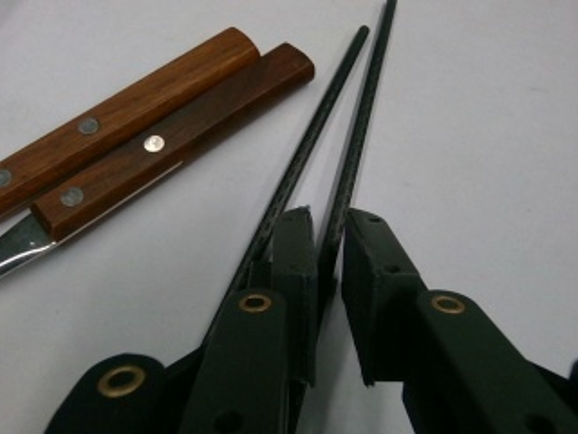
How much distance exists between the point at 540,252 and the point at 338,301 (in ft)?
0.232

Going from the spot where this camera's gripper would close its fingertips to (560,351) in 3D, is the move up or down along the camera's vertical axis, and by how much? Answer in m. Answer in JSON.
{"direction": "down", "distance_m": 0.029}

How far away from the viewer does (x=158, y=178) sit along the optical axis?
11.6 cm

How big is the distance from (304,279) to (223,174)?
0.062 m

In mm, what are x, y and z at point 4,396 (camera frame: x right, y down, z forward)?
(-67, 43, 93)

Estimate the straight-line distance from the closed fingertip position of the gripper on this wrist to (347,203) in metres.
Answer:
0.016

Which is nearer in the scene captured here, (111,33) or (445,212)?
(445,212)

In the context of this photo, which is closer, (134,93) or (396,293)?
(396,293)

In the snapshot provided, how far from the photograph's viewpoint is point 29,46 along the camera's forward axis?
141mm

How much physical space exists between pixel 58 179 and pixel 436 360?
0.109 metres

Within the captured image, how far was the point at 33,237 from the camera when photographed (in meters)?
0.104

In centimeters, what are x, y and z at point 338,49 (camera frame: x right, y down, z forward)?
(1.9, -6.5, 15.1)

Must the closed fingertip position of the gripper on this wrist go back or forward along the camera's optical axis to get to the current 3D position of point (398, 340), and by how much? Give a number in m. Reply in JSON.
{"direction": "back", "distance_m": 0.039}

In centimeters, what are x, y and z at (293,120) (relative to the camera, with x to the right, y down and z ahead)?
(0.2, -3.3, 13.5)

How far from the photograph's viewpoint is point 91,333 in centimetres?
10.0

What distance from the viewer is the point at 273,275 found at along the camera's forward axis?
7.3 centimetres

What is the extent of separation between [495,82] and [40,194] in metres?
0.162

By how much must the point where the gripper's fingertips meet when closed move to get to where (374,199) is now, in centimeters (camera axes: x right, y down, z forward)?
(1.6, -1.3, 1.0)

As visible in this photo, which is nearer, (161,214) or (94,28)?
(161,214)

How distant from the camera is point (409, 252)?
0.380 feet

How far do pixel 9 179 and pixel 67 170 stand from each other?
0.014 meters

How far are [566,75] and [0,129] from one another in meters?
0.207

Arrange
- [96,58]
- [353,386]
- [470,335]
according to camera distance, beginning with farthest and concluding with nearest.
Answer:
[96,58] > [353,386] > [470,335]

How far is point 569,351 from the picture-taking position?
0.348ft

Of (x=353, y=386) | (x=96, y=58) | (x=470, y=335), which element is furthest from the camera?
(x=96, y=58)

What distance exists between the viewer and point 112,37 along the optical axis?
145 mm

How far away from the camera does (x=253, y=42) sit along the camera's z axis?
5.88 inches
